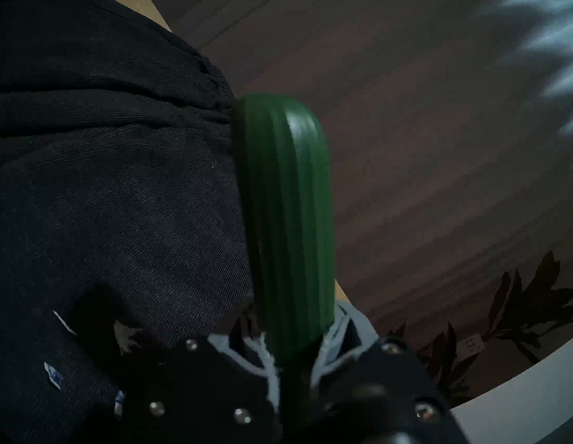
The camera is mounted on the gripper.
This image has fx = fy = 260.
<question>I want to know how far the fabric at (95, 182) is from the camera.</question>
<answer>12.3 cm</answer>
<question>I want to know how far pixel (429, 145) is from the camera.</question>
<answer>99.9 cm</answer>
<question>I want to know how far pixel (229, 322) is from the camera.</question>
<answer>9.4 cm</answer>
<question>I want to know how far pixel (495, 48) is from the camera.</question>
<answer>85.5 cm</answer>
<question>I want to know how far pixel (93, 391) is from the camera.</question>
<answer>8.0 cm</answer>
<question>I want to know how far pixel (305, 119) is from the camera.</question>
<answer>7.5 cm</answer>
